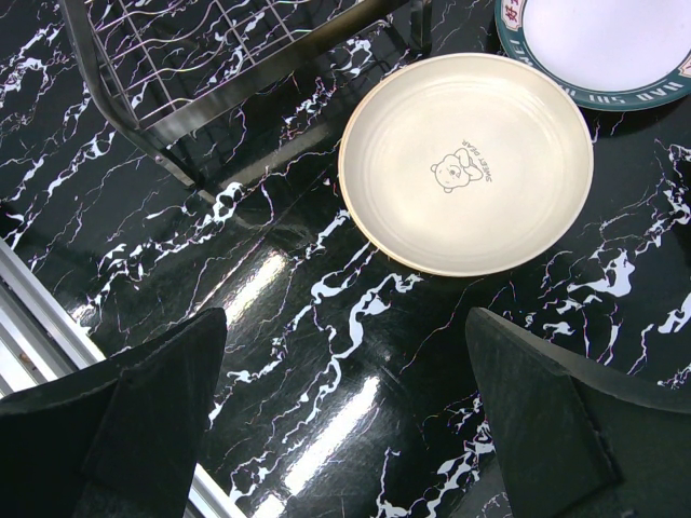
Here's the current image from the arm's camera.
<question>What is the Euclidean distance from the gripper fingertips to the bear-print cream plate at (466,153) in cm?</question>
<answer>26.6</answer>
